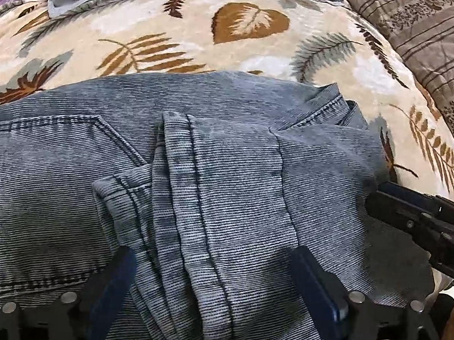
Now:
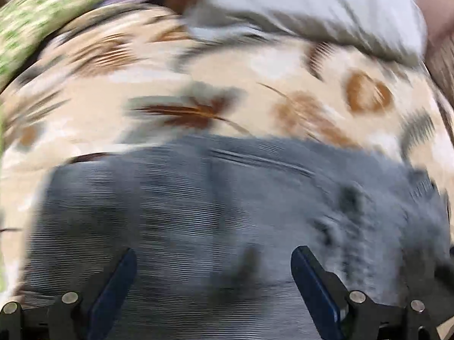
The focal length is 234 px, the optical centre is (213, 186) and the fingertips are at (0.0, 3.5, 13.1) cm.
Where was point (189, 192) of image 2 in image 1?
out of view
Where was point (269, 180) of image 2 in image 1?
[32, 144]
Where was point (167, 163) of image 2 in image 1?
out of view
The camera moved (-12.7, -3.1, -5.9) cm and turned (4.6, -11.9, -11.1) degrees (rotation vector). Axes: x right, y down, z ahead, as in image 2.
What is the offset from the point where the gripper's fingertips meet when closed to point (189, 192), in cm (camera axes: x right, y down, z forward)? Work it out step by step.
Match in image 1: out of view, so can't triangulate
Depth by eye ≈ 17.1 cm
Right of the camera = (x − centre x) × depth / focal length = (189 − 213) × 17.1 / 234 = -1.8 cm
Down from the camera = (y − centre y) × depth / focal length = (192 − 186) × 17.1 / 234 = 0.4 cm
From the fingertips = (right, down, depth) − fingertips = (-1.8, 0.4, 17.1) − (0.0, 3.5, 13.1) = (-1.8, -3.1, 4.0) cm
Would closing now pinch that exact spot? no
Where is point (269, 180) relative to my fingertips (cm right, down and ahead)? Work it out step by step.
Match in image 1: (32, 144)
Lens distortion: too large to triangulate
Depth by eye ≈ 19.0 cm
Right of the camera ≈ 4.7 cm
Down from the camera ≈ -0.5 cm
From the fingertips = (right, down, depth) − fingertips = (4.7, -0.5, 19.0) − (0.0, 3.5, 13.1) = (4.7, -4.0, 5.9) cm
Would closing now pinch that exact spot? no
